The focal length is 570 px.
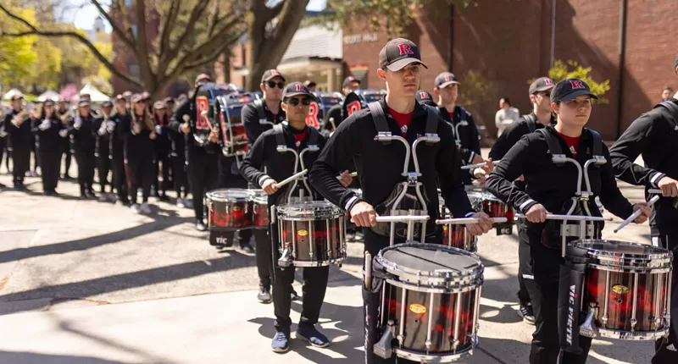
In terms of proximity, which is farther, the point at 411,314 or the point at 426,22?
the point at 426,22

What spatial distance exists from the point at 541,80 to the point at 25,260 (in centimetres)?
612

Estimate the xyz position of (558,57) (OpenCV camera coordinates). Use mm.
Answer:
(8374, -4778, 21891)

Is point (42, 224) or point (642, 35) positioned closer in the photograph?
point (42, 224)

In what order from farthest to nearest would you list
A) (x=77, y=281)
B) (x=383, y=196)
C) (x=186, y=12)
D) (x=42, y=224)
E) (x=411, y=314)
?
(x=186, y=12) > (x=42, y=224) > (x=77, y=281) > (x=383, y=196) > (x=411, y=314)

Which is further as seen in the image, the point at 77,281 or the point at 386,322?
the point at 77,281

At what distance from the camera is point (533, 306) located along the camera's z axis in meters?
3.45

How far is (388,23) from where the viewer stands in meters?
25.0

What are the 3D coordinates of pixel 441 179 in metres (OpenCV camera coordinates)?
(0.62, -0.01, 3.46)

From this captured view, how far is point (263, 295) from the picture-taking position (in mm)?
5566

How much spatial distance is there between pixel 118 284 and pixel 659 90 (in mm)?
18868

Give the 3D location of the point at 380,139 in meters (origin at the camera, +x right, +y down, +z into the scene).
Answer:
(0.23, -0.23, 3.14)

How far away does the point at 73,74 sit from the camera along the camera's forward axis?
239 ft

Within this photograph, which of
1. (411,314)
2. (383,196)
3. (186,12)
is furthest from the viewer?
(186,12)

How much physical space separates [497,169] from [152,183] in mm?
9767

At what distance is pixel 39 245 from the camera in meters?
7.55

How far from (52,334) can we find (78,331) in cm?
19

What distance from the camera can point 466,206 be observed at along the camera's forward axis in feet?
10.8

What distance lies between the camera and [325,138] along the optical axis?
5008mm

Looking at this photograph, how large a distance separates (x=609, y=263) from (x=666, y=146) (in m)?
1.38

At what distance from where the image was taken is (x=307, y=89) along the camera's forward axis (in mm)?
4719

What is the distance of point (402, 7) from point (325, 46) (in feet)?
31.4

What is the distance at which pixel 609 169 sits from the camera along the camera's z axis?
3.58 meters
